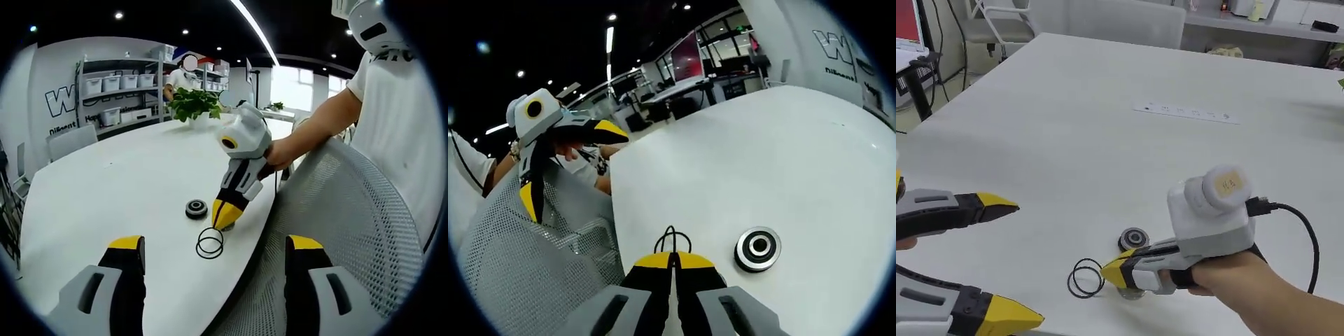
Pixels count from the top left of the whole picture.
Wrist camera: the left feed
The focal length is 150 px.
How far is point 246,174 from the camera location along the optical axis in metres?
0.231

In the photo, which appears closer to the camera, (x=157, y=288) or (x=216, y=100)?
(x=157, y=288)

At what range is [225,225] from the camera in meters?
0.220

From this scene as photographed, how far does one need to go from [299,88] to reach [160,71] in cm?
462.9

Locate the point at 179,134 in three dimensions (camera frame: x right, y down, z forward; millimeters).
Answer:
(-256, -220, 872)

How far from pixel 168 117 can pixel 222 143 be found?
2.808m

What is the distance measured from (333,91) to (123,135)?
6.082 m

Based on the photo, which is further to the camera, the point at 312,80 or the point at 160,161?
the point at 312,80

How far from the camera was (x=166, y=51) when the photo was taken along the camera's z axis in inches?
80.13

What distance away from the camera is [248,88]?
4920 mm

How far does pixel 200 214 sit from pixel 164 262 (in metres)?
0.114

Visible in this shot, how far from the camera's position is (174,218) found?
0.273m

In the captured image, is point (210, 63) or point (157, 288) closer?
point (157, 288)

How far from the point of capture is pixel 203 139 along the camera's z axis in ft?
2.509

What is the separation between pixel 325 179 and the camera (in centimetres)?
21.1

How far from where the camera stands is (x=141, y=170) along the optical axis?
0.450 meters

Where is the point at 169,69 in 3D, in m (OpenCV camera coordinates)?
(-1.148, -2.225, 2.581)

